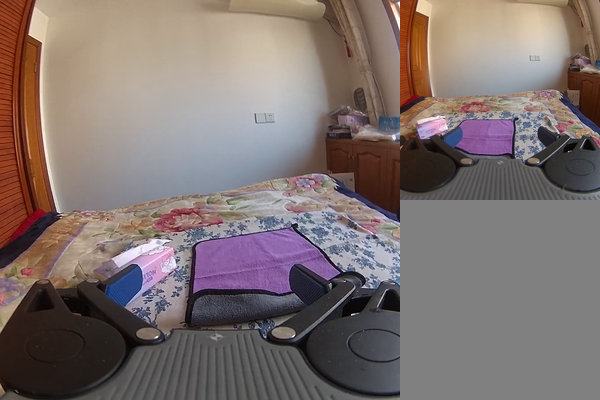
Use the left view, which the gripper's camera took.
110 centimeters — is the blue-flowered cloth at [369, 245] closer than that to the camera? yes
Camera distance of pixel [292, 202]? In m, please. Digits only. 0.886
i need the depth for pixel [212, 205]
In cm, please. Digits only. 100.4
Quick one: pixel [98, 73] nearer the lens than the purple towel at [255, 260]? no
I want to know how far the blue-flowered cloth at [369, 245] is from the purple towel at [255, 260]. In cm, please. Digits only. 28.6
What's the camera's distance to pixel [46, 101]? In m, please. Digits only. 1.593
